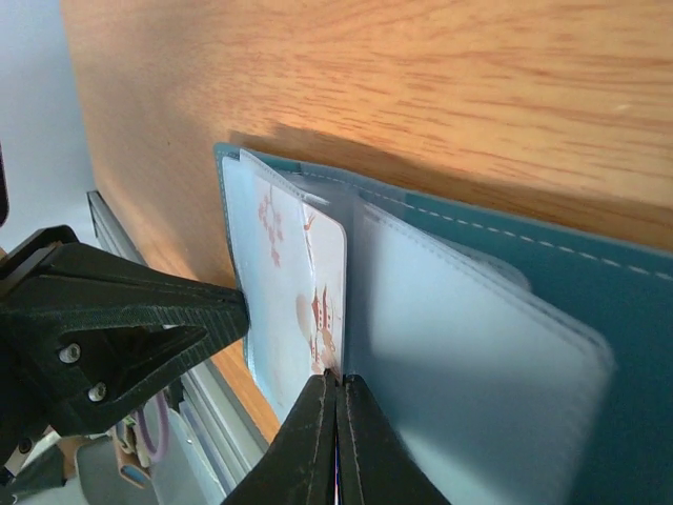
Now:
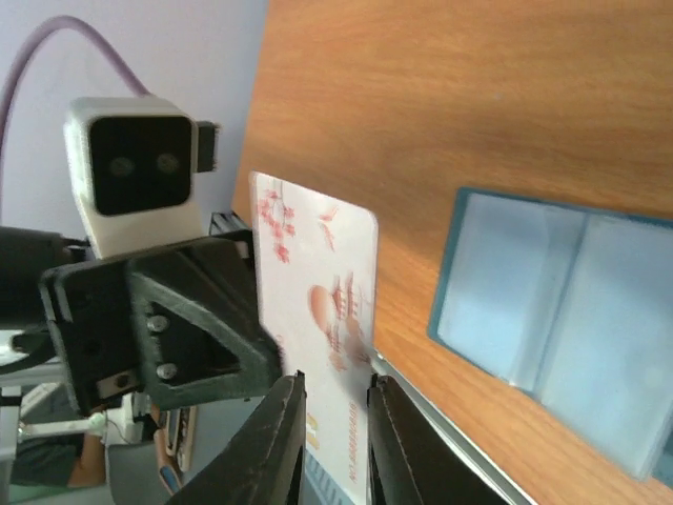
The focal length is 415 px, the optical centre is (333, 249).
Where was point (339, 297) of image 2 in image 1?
moved
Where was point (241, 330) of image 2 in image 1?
moved
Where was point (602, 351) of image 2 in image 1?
hidden
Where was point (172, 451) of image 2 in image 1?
[130, 450]
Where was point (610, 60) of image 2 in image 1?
out of view
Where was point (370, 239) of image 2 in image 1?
moved
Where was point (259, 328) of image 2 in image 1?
moved
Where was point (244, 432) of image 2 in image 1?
on the gripper
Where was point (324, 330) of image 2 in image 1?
moved
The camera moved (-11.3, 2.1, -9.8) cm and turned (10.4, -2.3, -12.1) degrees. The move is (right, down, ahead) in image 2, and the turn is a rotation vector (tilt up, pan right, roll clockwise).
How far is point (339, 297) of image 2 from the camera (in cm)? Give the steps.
Same point in image 1: it moved, so can't triangulate
Depth by eye ~ 9.9 cm
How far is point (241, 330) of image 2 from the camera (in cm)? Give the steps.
Same point in image 1: it moved, so can't triangulate
Depth by eye ~ 13.8 cm
